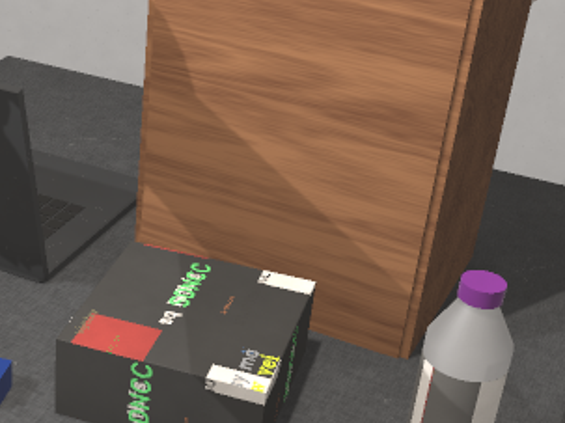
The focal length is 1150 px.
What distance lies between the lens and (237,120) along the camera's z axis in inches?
37.79

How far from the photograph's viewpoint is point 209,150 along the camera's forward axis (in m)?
0.98

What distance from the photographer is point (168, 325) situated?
86.9cm

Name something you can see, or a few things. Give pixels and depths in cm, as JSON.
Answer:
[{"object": "bottle", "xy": [459, 384], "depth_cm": 81.6}, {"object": "box", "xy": [185, 351], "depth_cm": 84.1}]

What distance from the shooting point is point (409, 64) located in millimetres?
886

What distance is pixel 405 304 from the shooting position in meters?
0.97

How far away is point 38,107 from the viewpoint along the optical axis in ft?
4.53

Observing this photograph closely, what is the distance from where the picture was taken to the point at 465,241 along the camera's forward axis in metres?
1.10

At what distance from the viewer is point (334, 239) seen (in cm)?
97.0
